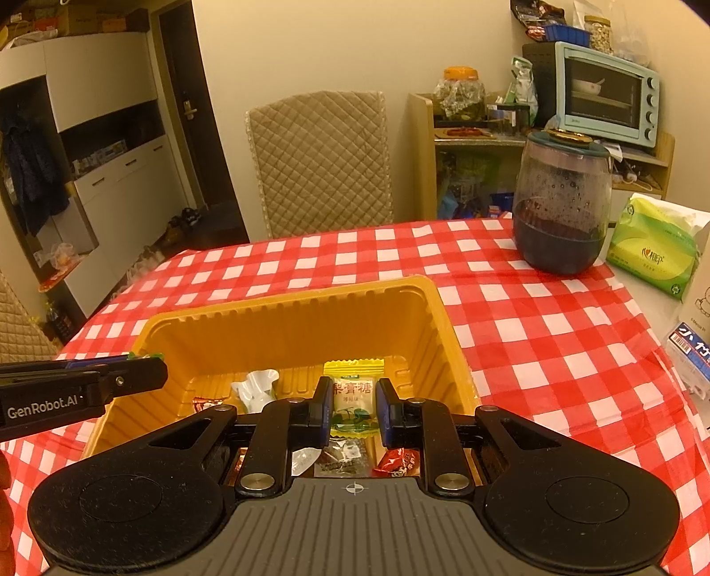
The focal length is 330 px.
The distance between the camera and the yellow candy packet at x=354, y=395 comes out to 5 inches.
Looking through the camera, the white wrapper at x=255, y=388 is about 10 inches away.
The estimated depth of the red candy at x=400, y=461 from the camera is 8 inches.
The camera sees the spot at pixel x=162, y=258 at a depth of 88 inches.
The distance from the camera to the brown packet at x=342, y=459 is 8 inches.
